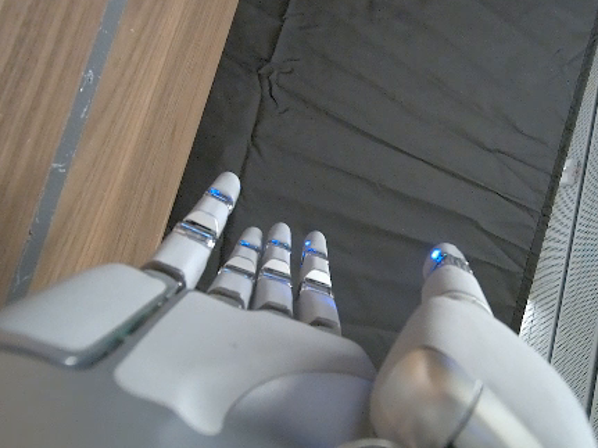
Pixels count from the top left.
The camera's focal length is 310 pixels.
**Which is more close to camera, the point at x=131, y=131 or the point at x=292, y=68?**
The point at x=131, y=131

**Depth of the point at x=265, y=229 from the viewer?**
608mm

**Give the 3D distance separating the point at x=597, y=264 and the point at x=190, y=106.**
1637mm

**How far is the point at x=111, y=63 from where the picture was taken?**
258mm

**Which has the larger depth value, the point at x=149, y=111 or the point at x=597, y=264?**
The point at x=597, y=264

